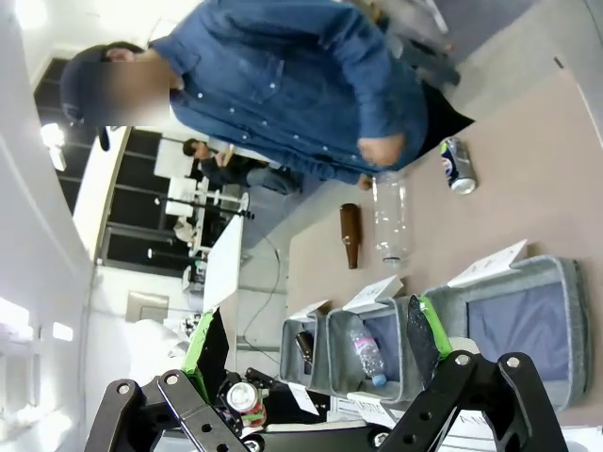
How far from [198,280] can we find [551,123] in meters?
5.194

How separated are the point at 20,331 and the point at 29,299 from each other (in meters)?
0.362

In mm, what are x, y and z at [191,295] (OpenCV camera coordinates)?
(-1955, 1130, 5886)

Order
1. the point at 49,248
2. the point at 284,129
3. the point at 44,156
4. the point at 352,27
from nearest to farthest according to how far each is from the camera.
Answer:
1. the point at 352,27
2. the point at 284,129
3. the point at 44,156
4. the point at 49,248

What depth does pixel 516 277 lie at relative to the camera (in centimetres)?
48.0

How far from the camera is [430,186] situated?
74.9 centimetres

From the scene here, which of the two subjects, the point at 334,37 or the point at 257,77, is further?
the point at 257,77

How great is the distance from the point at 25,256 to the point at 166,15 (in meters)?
3.104

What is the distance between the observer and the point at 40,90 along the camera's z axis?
13.269 feet

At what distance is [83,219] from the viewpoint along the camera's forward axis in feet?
17.294

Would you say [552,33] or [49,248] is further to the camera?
[49,248]

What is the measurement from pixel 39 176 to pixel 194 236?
274.7 cm

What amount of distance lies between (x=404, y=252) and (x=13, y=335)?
9.438 feet

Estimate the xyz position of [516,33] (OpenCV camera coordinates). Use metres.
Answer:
(1.155, -1.063, 1.354)

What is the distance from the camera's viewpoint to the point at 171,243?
245.35 inches

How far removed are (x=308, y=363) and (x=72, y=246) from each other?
159.80 inches

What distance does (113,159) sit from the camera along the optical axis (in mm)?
6096

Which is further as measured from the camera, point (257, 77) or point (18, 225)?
point (18, 225)

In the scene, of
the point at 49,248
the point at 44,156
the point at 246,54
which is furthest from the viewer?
the point at 49,248

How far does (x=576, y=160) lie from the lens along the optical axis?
42.1 cm

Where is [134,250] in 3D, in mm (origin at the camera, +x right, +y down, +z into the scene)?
(-3082, 348, 5854)

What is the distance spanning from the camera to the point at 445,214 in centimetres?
69.7

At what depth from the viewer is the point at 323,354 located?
919mm
